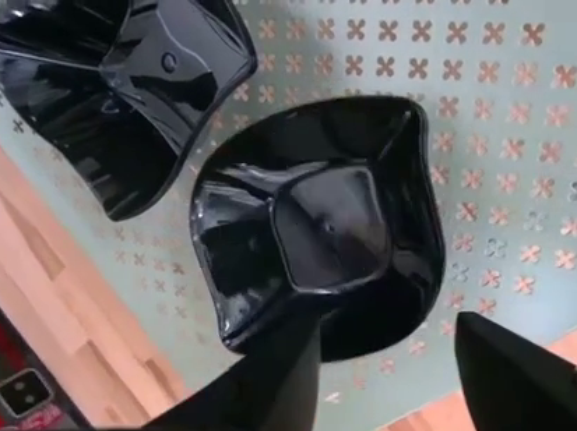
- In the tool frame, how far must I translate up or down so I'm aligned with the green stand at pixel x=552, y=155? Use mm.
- up by 34 millimeters
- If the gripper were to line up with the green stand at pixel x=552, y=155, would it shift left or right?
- right
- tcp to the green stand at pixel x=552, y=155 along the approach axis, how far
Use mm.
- about 47 millimeters
